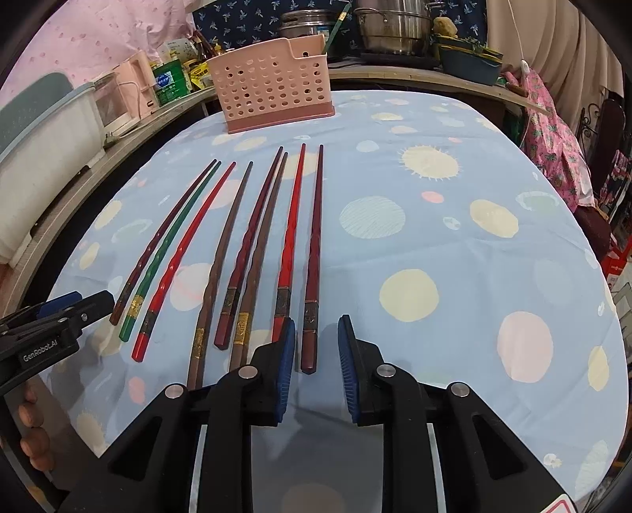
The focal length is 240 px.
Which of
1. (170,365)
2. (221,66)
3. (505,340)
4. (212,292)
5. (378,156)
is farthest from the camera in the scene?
(221,66)

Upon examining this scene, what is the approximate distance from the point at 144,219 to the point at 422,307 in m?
0.294

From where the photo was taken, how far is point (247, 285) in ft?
0.496

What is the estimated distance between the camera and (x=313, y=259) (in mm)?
158

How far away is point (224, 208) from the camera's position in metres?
0.213

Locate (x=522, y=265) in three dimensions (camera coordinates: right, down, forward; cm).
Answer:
(14.5, 0.0, 12.9)

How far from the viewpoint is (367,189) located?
7.79 inches

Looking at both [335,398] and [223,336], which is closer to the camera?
[335,398]

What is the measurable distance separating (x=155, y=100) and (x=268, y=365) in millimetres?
922

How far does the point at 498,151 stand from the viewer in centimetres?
22.6

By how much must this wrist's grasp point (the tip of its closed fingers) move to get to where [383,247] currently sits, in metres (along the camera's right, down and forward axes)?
(0.042, -0.048, 0.028)

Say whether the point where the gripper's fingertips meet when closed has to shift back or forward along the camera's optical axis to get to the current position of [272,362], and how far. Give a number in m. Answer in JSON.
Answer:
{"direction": "back", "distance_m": 0.050}

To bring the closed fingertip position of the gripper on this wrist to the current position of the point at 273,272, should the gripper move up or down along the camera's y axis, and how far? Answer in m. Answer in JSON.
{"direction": "up", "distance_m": 0.031}

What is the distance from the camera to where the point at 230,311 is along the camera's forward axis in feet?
0.461

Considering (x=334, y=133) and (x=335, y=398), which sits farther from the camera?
(x=334, y=133)

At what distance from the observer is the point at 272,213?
194mm

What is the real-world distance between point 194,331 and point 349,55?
1.304 m

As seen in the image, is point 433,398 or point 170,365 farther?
point 170,365

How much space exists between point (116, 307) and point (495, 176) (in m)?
0.384

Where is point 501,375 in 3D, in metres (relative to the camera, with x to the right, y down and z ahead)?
(0.098, 0.059, 0.093)

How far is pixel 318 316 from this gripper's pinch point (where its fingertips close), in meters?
0.009

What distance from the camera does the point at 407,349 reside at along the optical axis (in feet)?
0.375

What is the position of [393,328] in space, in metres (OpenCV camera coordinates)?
(0.040, 0.034, 0.123)

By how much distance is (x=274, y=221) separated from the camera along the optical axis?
0.188 metres

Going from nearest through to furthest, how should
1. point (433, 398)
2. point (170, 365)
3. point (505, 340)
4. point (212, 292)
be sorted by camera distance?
point (433, 398)
point (505, 340)
point (170, 365)
point (212, 292)

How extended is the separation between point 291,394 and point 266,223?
12.7 centimetres

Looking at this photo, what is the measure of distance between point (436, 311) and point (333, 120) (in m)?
0.308
